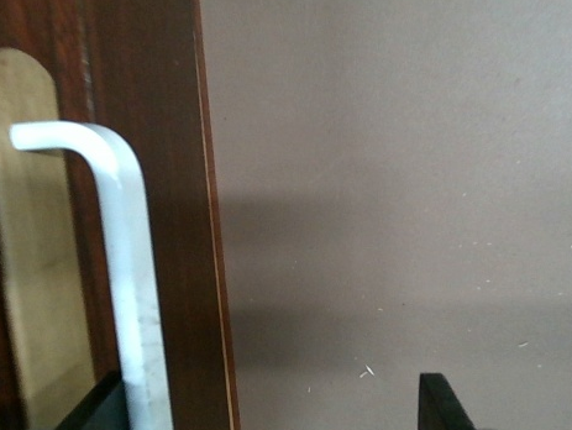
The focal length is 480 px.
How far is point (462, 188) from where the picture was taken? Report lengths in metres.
Around 0.254 m.
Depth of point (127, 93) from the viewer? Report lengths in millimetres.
Approximately 198 mm.
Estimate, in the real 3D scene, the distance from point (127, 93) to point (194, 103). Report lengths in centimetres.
6.9 cm or so.
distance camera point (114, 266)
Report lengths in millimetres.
About 133 mm.
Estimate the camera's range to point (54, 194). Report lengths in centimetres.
Maybe 14.8 cm.
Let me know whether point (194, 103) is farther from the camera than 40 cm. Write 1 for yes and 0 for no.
0
